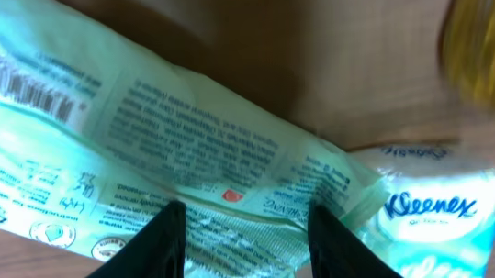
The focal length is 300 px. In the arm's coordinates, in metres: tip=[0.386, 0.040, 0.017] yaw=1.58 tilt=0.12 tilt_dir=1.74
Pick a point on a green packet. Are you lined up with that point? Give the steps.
Green packet: pixel (107, 134)
Going straight down, the gripper lands at: (254, 220)
Offset right in the picture ≈ -0.039 m
Offset up in the picture ≈ 0.032 m
Picture right, in the arm's axes = (cos(yaw), sin(yaw)) = (cos(1.58), sin(1.58)) = (-0.009, 1.000)
Picture up, in the arm's axes = (-sin(yaw), cos(yaw)) = (-1.000, -0.009)
Move = offset right * picture right + offset up * picture up = -0.039 * (-0.009, 1.000) + 0.032 * (-1.000, -0.009) = (-0.032, -0.039) m
Goal = tip + move = (0.386, 0.040) + (-0.032, -0.039) = (0.354, 0.001) m
Distance to move = sqrt((-0.032)^2 + (-0.039)^2) = 0.050 m
Lined up (within 0.02 m)? 0.050 >= 0.02, so no
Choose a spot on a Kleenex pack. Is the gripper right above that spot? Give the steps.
Kleenex pack: pixel (430, 231)
Going straight down, the gripper lands at: (254, 220)
Offset right in the picture ≈ 0.059 m
Offset up in the picture ≈ -0.006 m
Picture right, in the arm's axes = (cos(yaw), sin(yaw)) = (cos(1.58), sin(1.58)) = (-0.009, 1.000)
Picture up, in the arm's axes = (-sin(yaw), cos(yaw)) = (-1.000, -0.009)
Move = offset right * picture right + offset up * picture up = 0.059 * (-0.009, 1.000) + (-0.006) * (-1.000, -0.009) = (0.005, 0.059) m
Goal = tip + move = (0.386, 0.040) + (0.005, 0.059) = (0.391, 0.099) m
Distance to move = sqrt(0.005^2 + 0.059^2) = 0.059 m
Lined up (within 0.02 m)? 0.059 >= 0.02, so no
